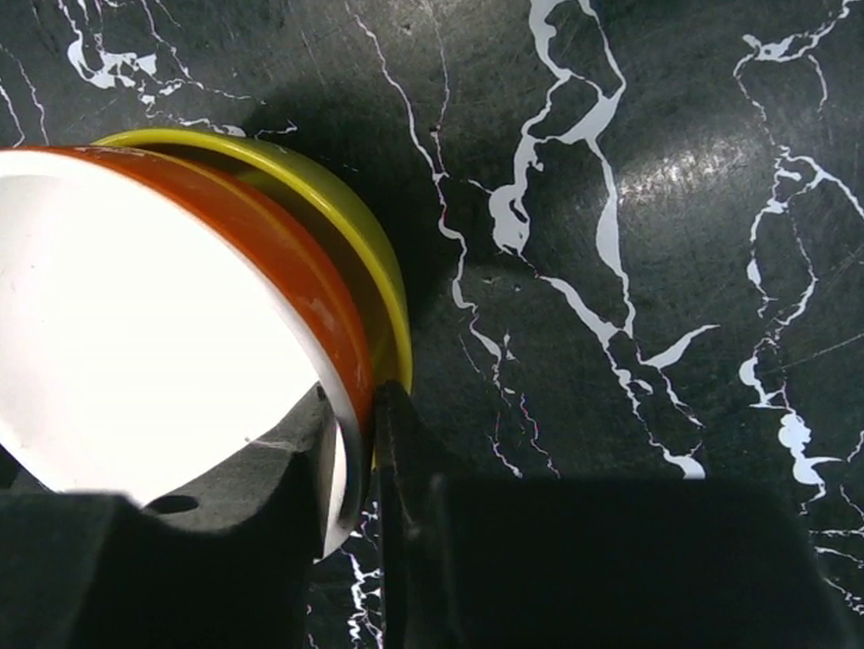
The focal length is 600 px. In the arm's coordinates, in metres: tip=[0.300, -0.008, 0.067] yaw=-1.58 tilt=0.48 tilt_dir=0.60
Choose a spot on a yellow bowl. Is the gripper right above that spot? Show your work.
Yellow bowl: at (320, 200)
Spot straight below the gripper: (407, 298)
Gap right in the image ≈ -0.010 m
Gap up in the image ≈ 0.044 m
Image right, in the arm's axes = (cos(yaw), sin(yaw)) = (cos(-1.58), sin(-1.58)) = (-0.009, -1.000)
Image up, in the arm's axes = (-sin(yaw), cos(yaw)) = (1.000, -0.009)
Move = gap right × image right + gap up × image up = -0.010 × (-0.009, -1.000) + 0.044 × (1.000, -0.009) = (0.044, 0.010) m
Goal = tip + move = (0.300, -0.008) + (0.044, 0.010) = (0.344, 0.002) m
Distance to move = √(0.044² + 0.010²) = 0.045 m
Lined up (within 0.02 m)? 0.045 ≥ 0.02, so no
